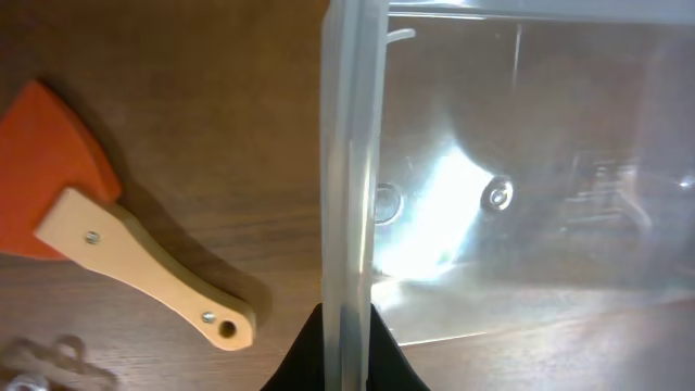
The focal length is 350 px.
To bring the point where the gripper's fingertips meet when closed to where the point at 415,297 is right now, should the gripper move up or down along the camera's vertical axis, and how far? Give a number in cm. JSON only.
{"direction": "down", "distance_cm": 2.8}

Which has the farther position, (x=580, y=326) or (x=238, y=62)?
(x=580, y=326)

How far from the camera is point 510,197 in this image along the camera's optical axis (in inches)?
8.31

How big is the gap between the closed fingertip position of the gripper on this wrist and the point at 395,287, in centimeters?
12.5

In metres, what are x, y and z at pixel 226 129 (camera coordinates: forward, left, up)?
(0.200, 0.069, 0.038)

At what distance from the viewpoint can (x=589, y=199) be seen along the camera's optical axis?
0.213 meters

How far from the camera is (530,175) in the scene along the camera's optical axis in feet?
0.687

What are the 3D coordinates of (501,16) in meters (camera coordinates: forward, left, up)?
(0.195, -0.085, 0.100)

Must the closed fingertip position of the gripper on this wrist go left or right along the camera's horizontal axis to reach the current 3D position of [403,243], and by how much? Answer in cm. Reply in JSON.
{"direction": "right", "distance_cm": 3.4}

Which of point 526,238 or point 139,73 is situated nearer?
point 139,73

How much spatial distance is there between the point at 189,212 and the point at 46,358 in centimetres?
12.9

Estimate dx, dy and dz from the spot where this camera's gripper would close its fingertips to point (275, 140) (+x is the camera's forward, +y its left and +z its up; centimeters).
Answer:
(10.7, 4.1, 6.6)

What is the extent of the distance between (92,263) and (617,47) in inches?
12.49

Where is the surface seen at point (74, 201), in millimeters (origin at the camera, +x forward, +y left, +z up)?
(186, 146, -3)

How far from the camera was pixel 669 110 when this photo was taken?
20.6 cm

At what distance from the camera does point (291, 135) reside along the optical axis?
0.203 metres

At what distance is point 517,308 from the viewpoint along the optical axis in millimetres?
223

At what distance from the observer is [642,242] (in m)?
0.218

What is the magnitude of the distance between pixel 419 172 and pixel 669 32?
0.537 feet

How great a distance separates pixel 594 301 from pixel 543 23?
17.5 cm

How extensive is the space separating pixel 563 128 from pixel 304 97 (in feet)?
0.497

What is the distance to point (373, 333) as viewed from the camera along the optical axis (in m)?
0.073

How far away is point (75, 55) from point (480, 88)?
0.736 feet

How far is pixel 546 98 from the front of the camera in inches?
7.91
